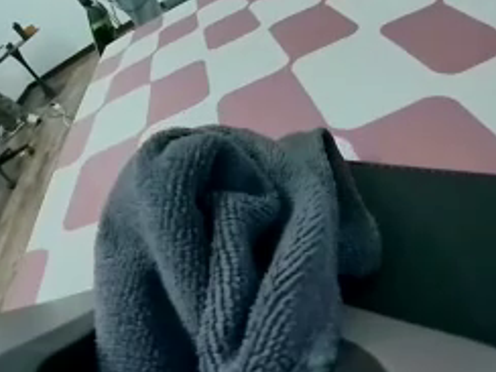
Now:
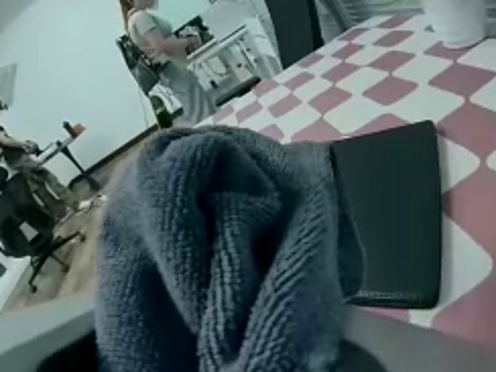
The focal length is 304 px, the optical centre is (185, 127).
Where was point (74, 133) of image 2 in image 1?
[25, 35]
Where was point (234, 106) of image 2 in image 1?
[164, 20]
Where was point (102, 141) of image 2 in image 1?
[57, 45]
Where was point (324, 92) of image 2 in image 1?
[302, 12]
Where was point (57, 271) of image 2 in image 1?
[4, 187]
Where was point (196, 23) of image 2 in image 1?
out of view
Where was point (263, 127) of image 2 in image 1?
[185, 63]
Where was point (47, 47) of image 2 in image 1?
out of view
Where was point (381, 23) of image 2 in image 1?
out of view
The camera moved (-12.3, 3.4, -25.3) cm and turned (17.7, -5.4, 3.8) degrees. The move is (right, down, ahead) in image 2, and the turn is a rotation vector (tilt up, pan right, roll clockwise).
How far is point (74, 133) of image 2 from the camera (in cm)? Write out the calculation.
In image 1: (25, 35)
Lens distortion: too large to triangulate
Estimated depth ≈ 352.1 cm
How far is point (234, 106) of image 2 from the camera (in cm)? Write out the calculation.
In image 1: (164, 20)
Lens distortion: small
Corrected for the turn = (164, 20) rotated by (-17.7, 5.4, -3.8) degrees = (190, 119)
Shift in x = 190 − 234 = -44 px
Pixels from centre = 190 − 185 = 5 px
Depth = (focal length × move right − pixels from centre × move ahead) / shift = (304 × (-12.3) − 5 × (-25.3)) / (-44) = (-3739.2 − (-126.5)) / (-44) = -3612.7 / (-44) = 82.1 cm
